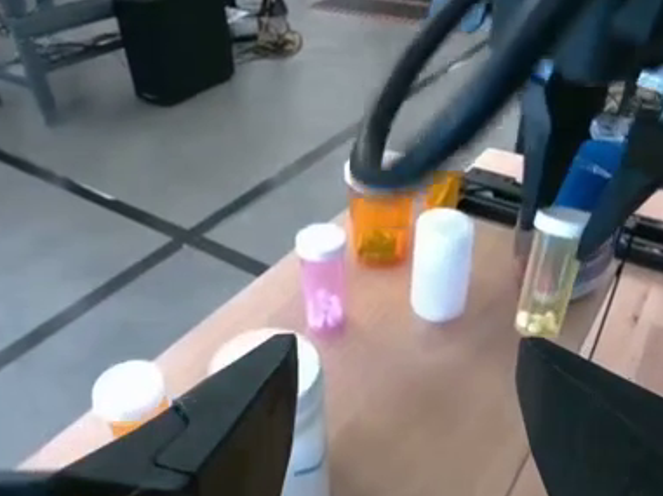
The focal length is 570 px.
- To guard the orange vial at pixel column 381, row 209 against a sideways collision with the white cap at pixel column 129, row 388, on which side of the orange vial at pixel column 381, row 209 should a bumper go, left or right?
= left
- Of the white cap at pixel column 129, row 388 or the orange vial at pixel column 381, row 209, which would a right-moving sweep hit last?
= the orange vial
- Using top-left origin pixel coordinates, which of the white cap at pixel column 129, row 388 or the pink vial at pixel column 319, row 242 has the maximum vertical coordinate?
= the white cap
